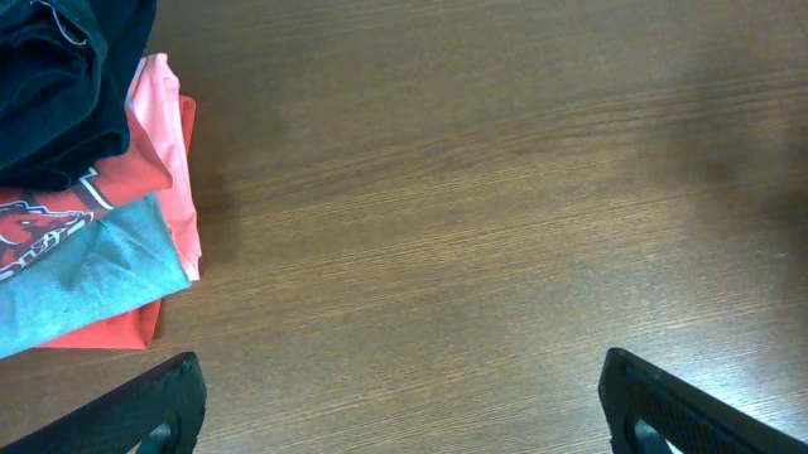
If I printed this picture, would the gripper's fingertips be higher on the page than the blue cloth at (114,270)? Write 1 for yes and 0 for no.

0.

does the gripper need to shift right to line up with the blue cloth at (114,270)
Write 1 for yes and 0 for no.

0

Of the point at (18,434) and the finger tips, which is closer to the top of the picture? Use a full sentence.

The finger tips are nearer the top of the picture than the point at (18,434).

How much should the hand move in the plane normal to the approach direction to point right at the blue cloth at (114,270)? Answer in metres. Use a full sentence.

The in-plane displacement from the gripper axis to the blue cloth at (114,270) amounts to 0.195 m to the left and 0.074 m down.

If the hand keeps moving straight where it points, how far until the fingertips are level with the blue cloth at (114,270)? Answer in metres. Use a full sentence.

Only counting the approach direction, the blue cloth at (114,270) is forward of the fingertip plane by 0.161 m.

